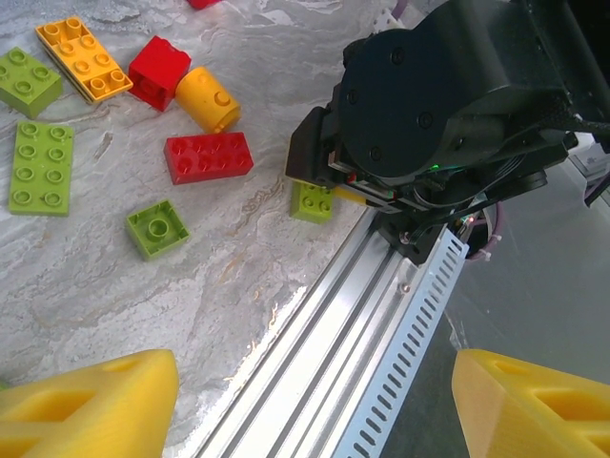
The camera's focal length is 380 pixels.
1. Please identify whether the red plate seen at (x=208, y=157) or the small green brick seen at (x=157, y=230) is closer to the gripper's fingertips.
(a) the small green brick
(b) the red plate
a
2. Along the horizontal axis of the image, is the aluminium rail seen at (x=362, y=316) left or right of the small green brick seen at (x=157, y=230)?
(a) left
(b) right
b
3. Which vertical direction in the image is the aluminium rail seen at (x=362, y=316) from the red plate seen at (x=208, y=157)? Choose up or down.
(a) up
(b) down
b
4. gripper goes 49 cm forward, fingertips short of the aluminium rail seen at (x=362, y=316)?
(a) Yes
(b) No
b
